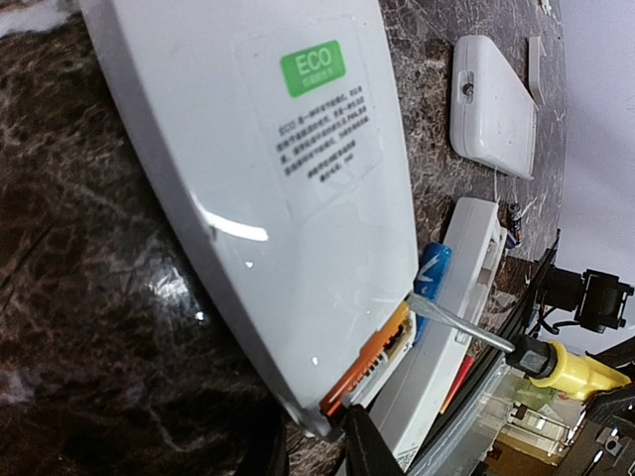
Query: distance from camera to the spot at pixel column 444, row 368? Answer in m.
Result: 0.125
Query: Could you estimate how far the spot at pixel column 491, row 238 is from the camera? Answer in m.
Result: 0.144
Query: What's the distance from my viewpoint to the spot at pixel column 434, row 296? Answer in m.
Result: 0.126
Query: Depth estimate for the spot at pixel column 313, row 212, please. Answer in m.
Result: 0.061
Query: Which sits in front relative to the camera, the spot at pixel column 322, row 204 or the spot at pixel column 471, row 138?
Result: spot at pixel column 322, row 204
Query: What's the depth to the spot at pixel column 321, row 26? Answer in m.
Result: 0.052
